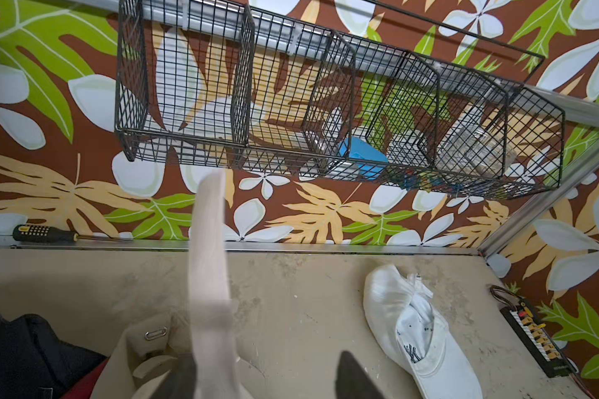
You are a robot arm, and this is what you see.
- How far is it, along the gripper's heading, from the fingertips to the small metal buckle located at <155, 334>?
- 17.1 cm
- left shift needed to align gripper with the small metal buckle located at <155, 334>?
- yes
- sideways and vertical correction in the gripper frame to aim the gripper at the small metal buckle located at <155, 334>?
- 13.3 cm to the left, 18.2 cm down
